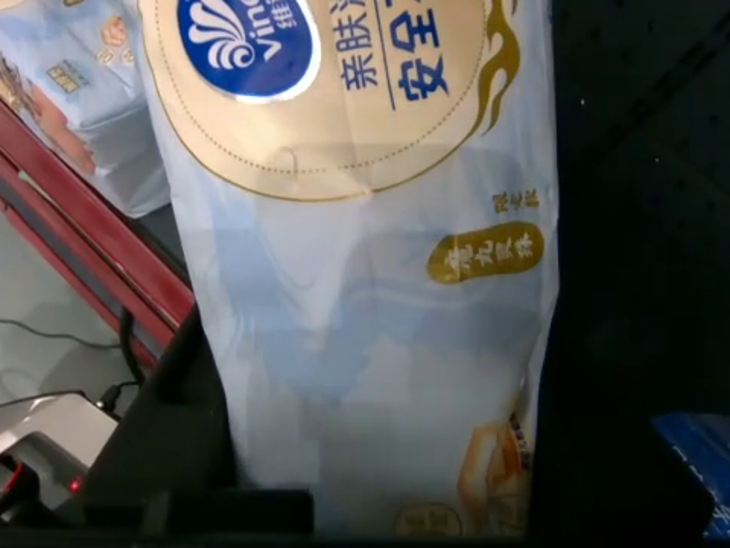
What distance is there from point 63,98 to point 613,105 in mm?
358

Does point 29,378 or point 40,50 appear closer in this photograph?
point 40,50

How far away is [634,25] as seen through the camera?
338 mm

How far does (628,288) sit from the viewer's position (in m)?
0.394

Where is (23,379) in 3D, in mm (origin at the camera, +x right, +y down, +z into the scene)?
(-818, 254, 1132)

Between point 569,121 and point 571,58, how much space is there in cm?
4.8

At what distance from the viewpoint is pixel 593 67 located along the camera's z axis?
1.210 ft

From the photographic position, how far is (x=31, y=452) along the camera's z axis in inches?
34.33

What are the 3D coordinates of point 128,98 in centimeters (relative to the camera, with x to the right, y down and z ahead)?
(-11.6, -8.6, 23.5)

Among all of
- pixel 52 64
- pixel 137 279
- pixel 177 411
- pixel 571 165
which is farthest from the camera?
pixel 571 165

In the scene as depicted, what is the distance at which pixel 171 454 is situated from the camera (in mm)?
73

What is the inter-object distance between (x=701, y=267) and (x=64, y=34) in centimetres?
45.2

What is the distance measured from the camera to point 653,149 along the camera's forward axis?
381mm

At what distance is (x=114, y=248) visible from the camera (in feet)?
1.115

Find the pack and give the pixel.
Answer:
(356, 305)

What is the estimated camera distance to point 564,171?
0.418 m

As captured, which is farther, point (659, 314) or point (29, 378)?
point (29, 378)

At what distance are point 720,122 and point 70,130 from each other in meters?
0.388
